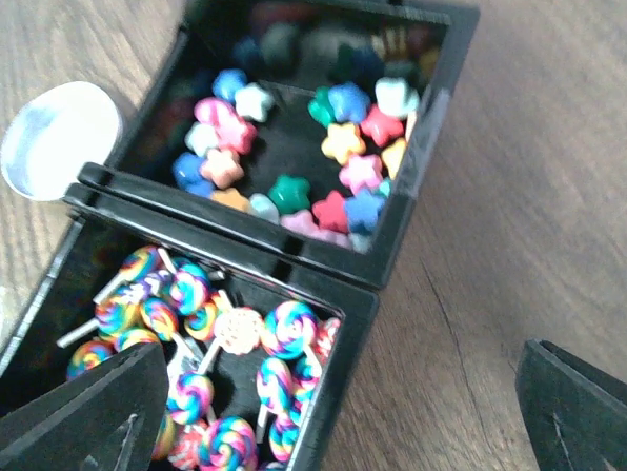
Move the end effector until it points at the round lid @ [68, 128] — how far in each direction, sideways and vertical?
[A] right by 19.3 cm and up by 0.7 cm
[B] left by 19.3 cm and up by 0.7 cm
Answer: [B]
